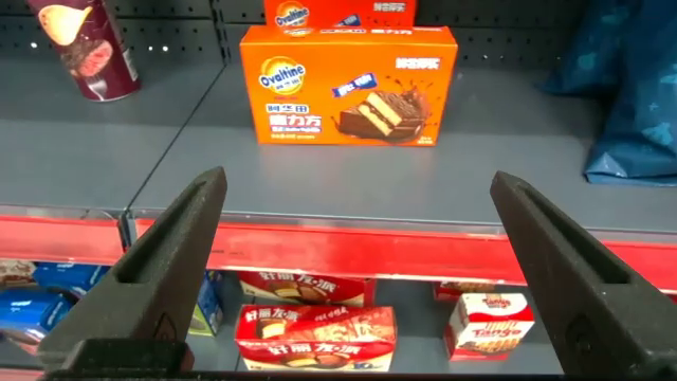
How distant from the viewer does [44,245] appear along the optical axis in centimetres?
28.9

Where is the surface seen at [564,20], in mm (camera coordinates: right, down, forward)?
(295, -214, 451)

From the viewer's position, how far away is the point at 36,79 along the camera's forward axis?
1.488 ft

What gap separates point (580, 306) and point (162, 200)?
0.292m

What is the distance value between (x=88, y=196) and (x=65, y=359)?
286mm

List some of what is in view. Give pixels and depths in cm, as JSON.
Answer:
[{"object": "orange box", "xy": [349, 85], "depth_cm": 31.0}]

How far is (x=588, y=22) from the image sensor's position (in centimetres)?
39.2

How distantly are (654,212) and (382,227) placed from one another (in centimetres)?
22.2

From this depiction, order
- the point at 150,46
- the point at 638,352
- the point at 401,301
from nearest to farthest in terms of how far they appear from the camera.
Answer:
the point at 638,352, the point at 150,46, the point at 401,301

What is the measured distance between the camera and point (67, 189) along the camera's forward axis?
30.0 centimetres

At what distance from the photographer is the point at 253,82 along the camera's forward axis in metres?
0.306

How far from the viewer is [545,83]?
44.9cm

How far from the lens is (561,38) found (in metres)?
0.466

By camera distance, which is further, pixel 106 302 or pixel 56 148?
pixel 56 148

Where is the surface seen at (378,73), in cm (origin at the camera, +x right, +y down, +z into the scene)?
(3.5, -9.8, 30.3)

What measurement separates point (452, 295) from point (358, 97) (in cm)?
44.2

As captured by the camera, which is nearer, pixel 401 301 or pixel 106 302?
pixel 106 302

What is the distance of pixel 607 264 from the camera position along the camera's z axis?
0.263 feet
